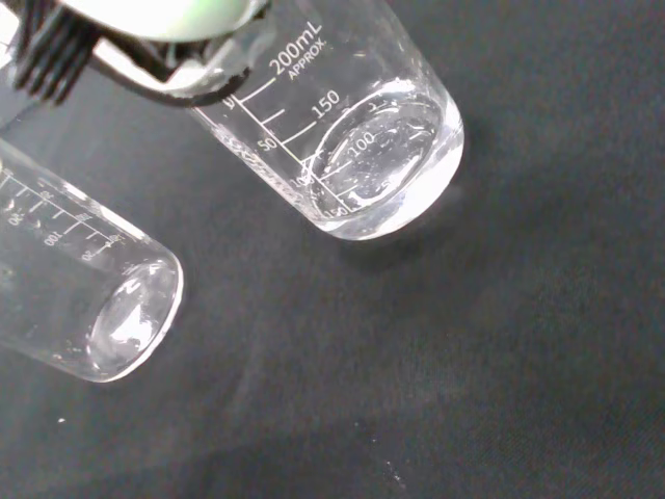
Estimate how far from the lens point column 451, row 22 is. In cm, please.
24.8 cm
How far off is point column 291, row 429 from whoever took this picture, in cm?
19.0 cm
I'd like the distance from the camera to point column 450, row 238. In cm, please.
19.1 cm
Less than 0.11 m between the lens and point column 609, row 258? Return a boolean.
false
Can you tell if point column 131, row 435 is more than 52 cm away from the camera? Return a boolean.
false
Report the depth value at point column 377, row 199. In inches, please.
7.6 in
